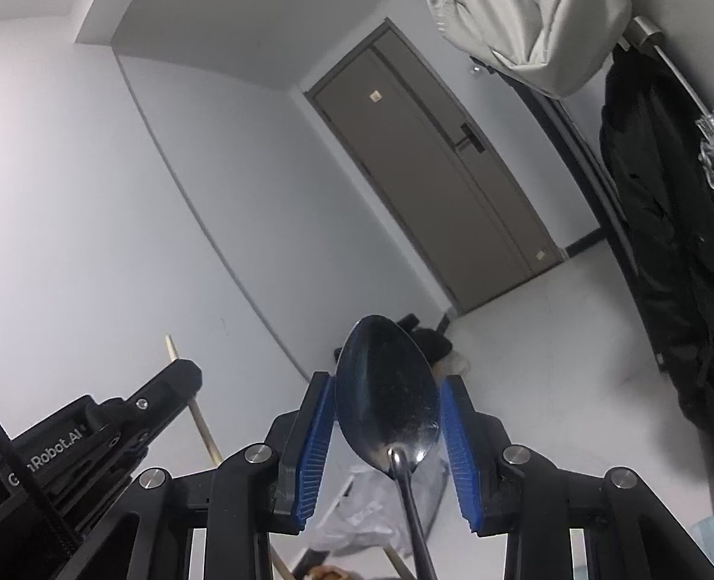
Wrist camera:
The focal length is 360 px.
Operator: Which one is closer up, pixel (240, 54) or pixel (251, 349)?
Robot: pixel (251, 349)
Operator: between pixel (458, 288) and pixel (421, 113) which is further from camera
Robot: pixel (458, 288)
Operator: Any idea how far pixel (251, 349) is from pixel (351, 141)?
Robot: approx. 1.79 meters
